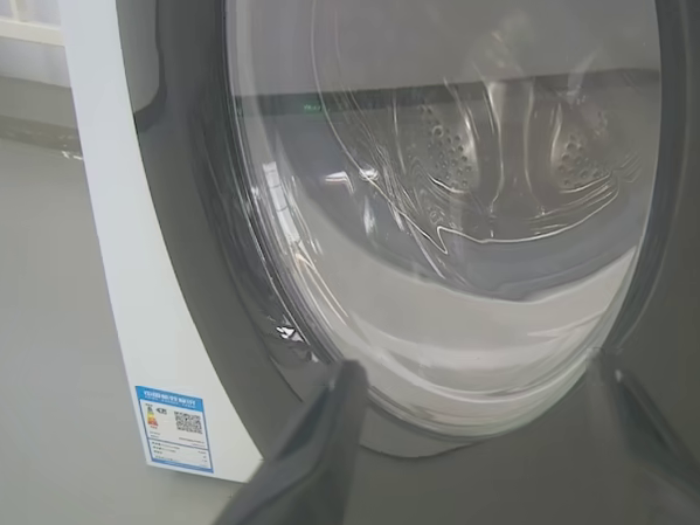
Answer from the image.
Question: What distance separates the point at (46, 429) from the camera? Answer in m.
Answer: The depth is 0.753 meters.

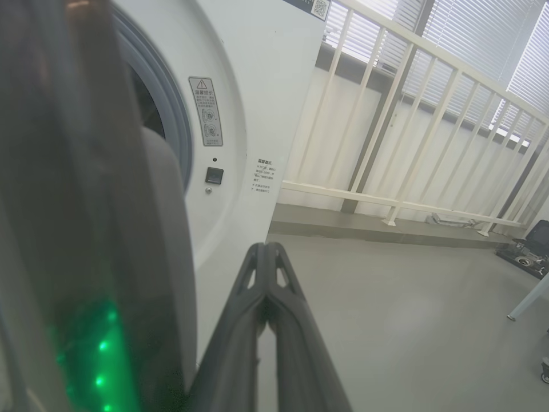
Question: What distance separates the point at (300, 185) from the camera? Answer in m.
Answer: The depth is 1.551 meters.

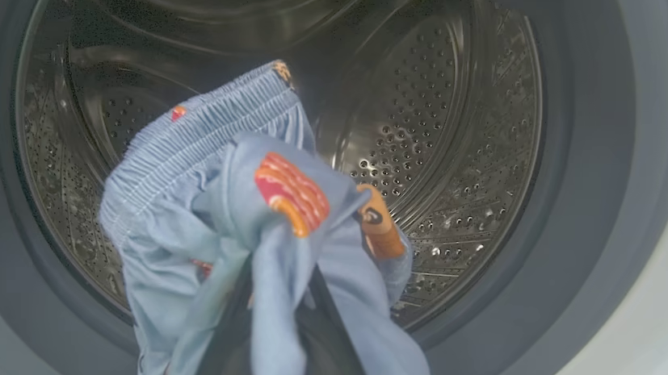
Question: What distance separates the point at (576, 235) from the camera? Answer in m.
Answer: The depth is 0.208 meters.

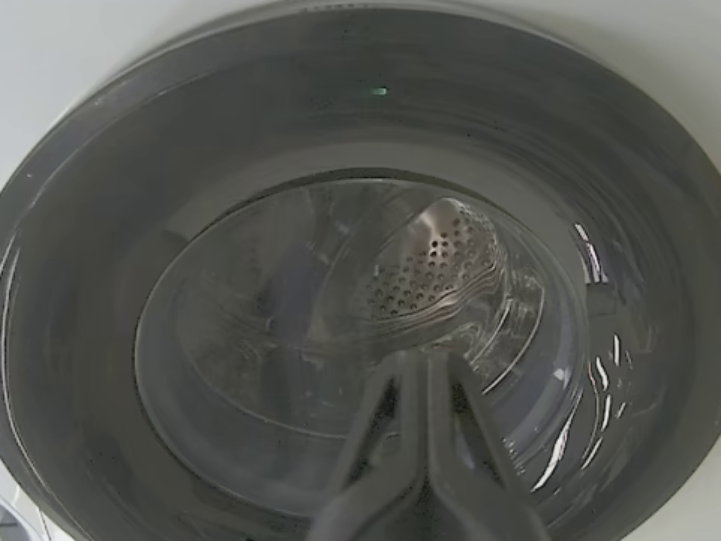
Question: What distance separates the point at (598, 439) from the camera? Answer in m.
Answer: The depth is 0.511 meters.

